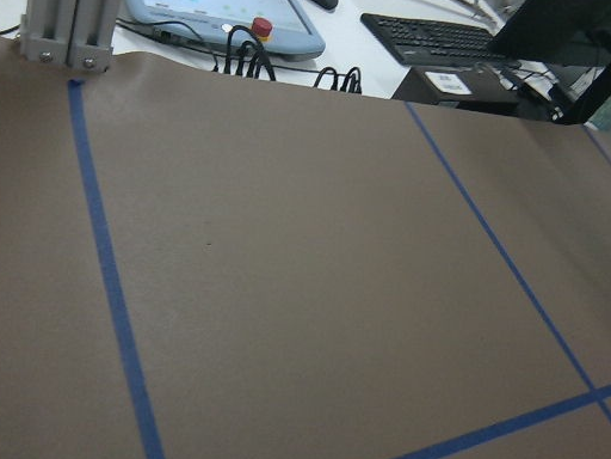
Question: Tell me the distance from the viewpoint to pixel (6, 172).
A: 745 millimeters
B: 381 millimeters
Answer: B: 381 millimeters

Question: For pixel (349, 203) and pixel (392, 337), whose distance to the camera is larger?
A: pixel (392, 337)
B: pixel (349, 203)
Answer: B: pixel (349, 203)

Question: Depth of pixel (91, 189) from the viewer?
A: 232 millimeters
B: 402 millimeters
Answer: B: 402 millimeters

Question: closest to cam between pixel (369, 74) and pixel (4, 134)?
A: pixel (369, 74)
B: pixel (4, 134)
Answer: B: pixel (4, 134)

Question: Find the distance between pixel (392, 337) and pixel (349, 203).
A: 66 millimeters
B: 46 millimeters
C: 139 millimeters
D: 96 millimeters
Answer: C: 139 millimeters

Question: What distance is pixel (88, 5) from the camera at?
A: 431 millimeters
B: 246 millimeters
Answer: A: 431 millimeters

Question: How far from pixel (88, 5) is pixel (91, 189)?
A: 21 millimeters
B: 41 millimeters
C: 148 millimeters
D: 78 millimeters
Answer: C: 148 millimeters

